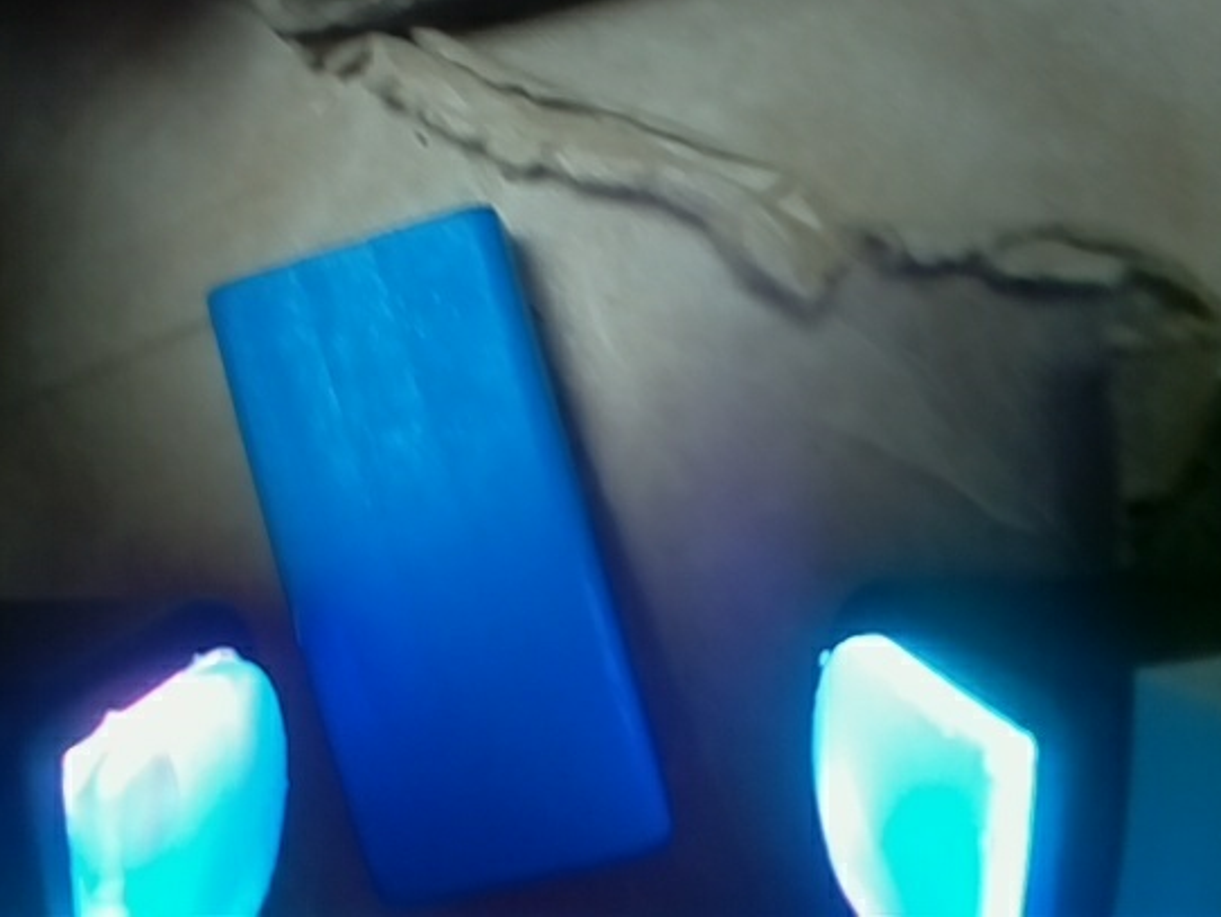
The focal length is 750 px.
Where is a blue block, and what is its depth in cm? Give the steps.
Pixel: (411, 460)
Endpoints: (292, 604), (586, 520)
Size in pixels = sqrt((586 - 292)**2 + (604 - 520)**2) = 306 px
True size ~ 3.1 cm
Depth = focal length * true size / size in pixels = 750 * 3.1 / 306 = 7.6 cm
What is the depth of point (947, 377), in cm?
8.5
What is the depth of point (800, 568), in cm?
8.5
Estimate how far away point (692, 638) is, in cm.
8.6
